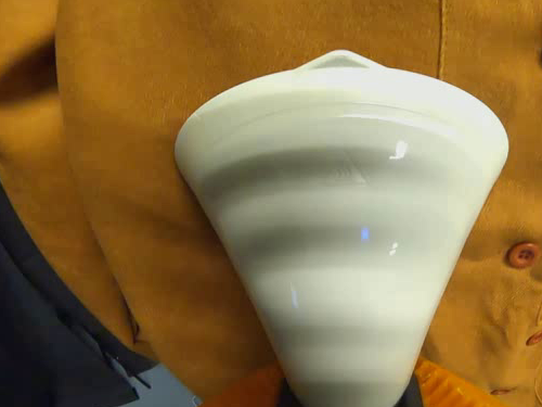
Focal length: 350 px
Along the viewing direction, how far away is pixel column 327, row 105? I need it in millimeters. Return JSON. Answer: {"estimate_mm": 91}
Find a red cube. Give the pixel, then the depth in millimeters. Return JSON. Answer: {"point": null, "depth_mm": null}
Estimate the distance from the camera to pixel column 134, row 189. I need it in millimeters. Return JSON. Answer: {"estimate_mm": 124}
Where in the image do you see a mustard-brown shirt, and how far from the camera (in millimeters)? Return JSON. Answer: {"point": [257, 1], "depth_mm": 89}
